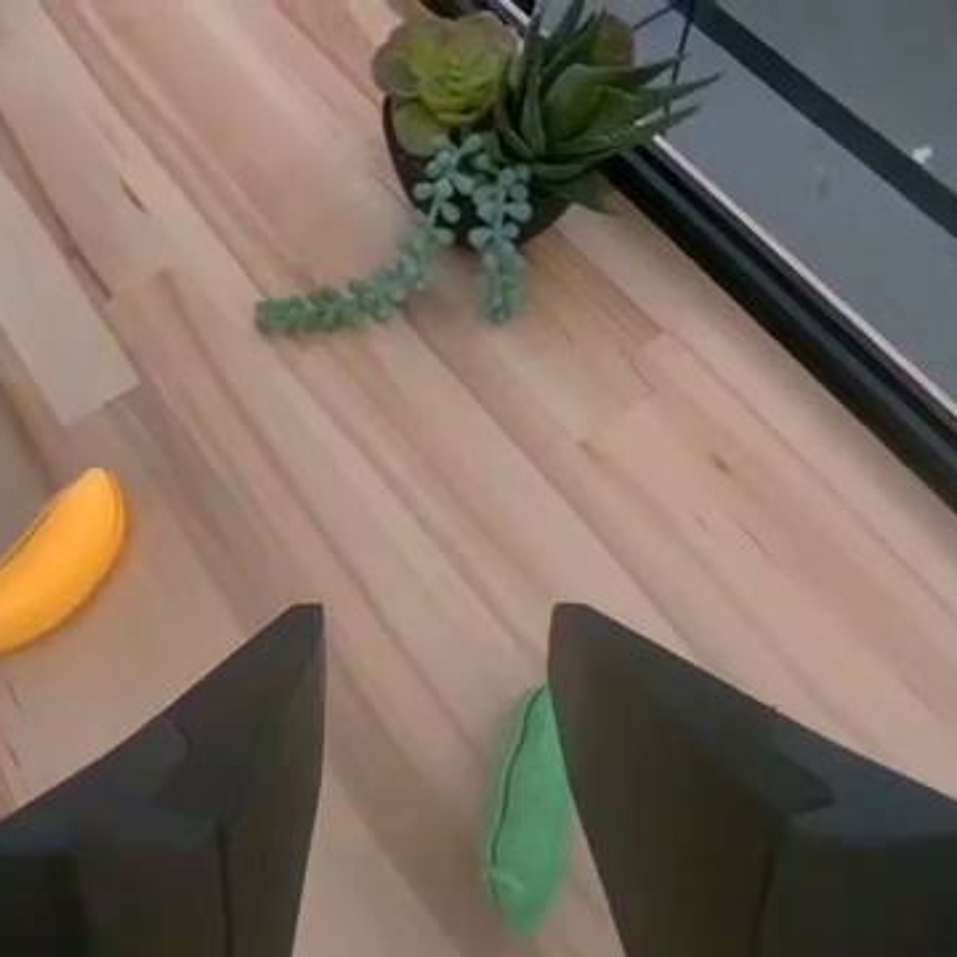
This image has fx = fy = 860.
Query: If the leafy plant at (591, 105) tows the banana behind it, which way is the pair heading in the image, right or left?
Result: right
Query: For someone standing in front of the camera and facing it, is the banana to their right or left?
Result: right
